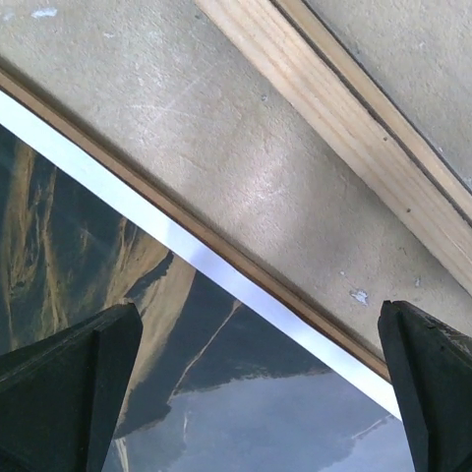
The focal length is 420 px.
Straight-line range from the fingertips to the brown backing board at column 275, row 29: 9.2cm.
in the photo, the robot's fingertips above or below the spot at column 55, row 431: Above.
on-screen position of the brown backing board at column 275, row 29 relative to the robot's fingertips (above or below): Above.
